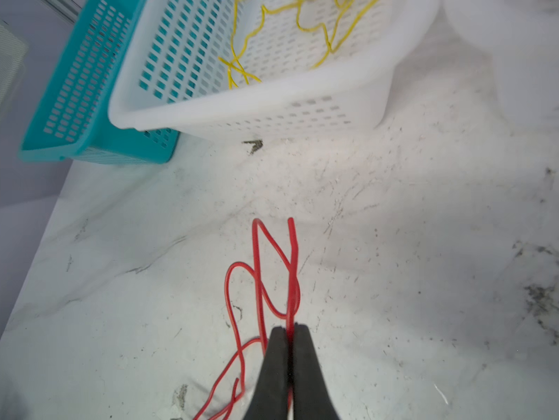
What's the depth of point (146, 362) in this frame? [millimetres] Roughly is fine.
261 mm
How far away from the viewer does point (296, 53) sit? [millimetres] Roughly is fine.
256 mm
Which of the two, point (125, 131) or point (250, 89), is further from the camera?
Point (125, 131)
